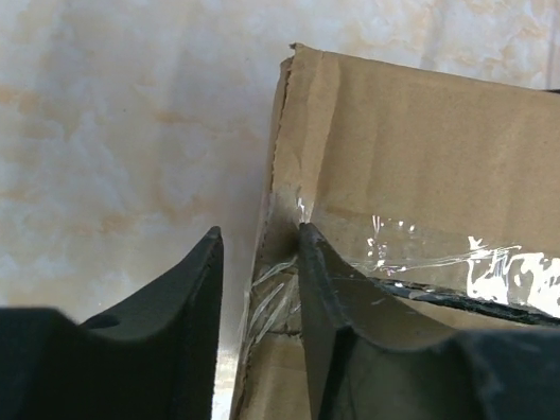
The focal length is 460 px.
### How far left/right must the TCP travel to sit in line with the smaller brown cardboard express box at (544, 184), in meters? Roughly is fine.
Right 0.11 m.

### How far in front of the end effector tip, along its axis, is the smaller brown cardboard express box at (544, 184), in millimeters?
Approx. 32 mm.

